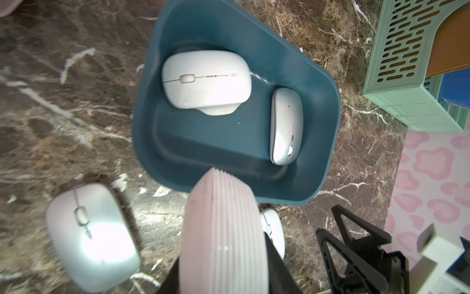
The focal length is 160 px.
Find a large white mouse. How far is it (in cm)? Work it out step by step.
Pixel: (206, 78)
Edges: (162, 82), (251, 82)
Apparent size = 251 − 162 = 89 px
Real size ≈ 10.5 cm
Depth = focal length × real size ÷ apparent size = 160 × 10.5 ÷ 89 = 18.9 cm
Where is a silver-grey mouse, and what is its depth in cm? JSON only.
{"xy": [90, 235], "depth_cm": 15.5}
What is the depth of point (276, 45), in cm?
18.0
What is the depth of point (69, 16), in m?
0.149
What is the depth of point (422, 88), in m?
0.287
